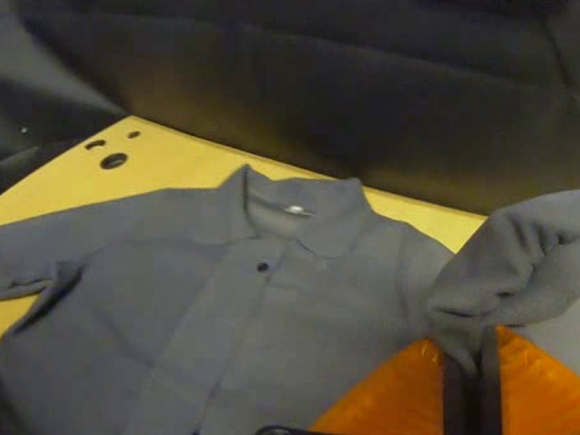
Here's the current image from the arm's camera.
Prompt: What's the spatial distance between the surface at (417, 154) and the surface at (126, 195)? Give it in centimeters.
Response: Approx. 45.1 cm.

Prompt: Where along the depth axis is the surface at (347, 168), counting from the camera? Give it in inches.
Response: Approx. 20.7 in.

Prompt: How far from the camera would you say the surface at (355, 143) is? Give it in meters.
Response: Approx. 0.473 m.

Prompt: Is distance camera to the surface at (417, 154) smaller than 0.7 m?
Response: Yes.

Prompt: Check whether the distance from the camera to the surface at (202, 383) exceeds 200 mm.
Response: Yes.

